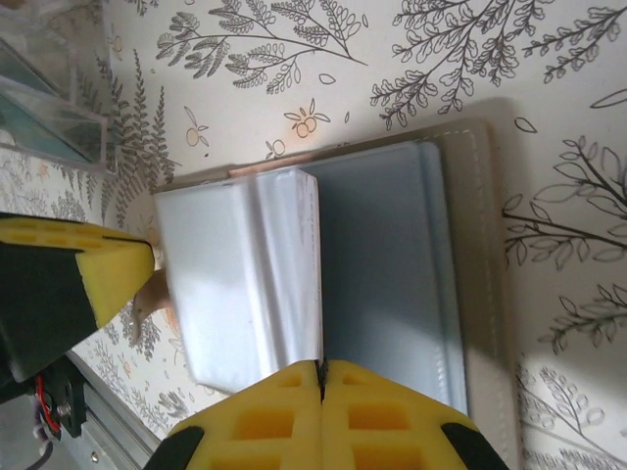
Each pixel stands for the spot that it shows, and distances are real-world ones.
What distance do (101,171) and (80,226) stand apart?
43 millimetres

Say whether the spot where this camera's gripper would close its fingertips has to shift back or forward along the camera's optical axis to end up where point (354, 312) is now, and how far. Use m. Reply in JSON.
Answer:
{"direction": "forward", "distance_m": 0.029}

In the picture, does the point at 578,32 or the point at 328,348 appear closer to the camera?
the point at 578,32

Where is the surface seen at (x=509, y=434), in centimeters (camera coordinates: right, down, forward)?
(5.4, 5.5, 10.5)

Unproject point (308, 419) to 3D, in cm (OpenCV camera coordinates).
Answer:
(-0.1, 3.2, 6.6)

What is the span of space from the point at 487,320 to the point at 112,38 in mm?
216

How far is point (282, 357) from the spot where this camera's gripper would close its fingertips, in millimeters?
60

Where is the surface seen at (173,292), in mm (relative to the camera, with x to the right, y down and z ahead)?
(-70, 28, 186)

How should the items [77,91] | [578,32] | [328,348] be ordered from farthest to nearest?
[77,91] → [328,348] → [578,32]

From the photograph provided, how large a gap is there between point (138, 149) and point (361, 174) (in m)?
0.140

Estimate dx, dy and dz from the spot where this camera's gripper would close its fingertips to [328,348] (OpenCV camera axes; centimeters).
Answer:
(0.3, 0.3, 3.8)

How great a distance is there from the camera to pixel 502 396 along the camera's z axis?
10.4cm

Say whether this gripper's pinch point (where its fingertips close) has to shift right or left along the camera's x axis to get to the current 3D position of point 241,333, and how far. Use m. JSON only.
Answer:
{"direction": "left", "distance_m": 0.033}

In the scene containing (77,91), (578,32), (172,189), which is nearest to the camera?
(578,32)

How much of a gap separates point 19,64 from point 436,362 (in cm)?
22.1

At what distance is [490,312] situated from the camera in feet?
0.336

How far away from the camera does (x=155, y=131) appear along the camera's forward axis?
187mm

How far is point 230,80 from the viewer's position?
14.9cm

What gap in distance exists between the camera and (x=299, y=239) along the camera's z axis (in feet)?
0.436

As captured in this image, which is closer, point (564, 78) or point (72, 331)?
point (564, 78)

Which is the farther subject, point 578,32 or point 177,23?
point 177,23

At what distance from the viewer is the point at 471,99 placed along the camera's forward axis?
0.321 feet

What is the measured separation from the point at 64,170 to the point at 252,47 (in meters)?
0.199

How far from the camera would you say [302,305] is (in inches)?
5.43

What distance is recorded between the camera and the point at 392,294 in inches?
4.43

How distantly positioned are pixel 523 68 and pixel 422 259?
0.053 m

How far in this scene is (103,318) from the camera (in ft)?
0.530
